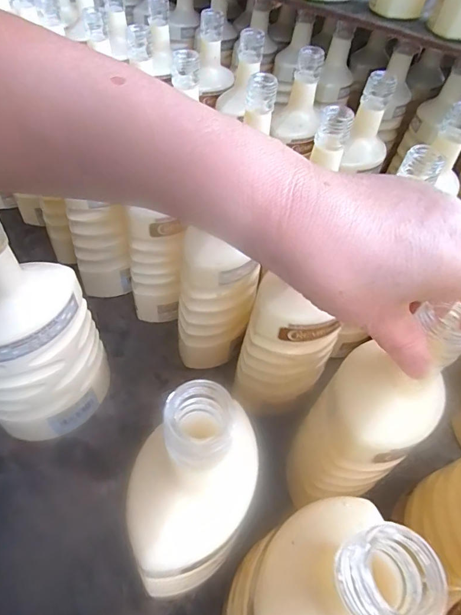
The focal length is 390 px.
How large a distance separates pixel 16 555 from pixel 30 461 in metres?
0.077

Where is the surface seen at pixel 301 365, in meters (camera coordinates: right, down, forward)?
(0.063, 0.048, 0.362)

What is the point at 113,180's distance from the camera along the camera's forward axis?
0.182 meters

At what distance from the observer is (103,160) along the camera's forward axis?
0.578 ft

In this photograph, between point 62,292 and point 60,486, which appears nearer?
point 62,292

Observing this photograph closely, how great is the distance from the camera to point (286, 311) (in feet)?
1.011

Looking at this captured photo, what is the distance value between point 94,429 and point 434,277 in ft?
1.186

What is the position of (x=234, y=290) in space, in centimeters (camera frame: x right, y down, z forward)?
(0.3, -2.0, 36.8)

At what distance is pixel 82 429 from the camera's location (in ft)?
1.364

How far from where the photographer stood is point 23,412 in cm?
35.1

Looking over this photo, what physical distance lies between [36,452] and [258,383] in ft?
0.749

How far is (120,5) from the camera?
1.813 ft

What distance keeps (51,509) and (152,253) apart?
0.825 ft

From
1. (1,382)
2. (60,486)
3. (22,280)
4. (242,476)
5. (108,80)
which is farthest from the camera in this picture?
(60,486)

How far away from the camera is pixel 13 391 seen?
0.323m

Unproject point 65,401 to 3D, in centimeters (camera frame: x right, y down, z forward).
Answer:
(-15.0, 8.0, 36.3)

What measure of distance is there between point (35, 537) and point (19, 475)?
2.33 inches

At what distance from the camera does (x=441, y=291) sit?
6.80 inches

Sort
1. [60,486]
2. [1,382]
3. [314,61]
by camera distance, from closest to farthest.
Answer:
[1,382] → [60,486] → [314,61]

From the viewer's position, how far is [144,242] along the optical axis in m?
0.393

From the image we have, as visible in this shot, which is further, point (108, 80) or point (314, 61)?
point (314, 61)

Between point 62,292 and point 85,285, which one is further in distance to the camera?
point 85,285

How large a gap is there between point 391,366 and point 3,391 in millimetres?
293
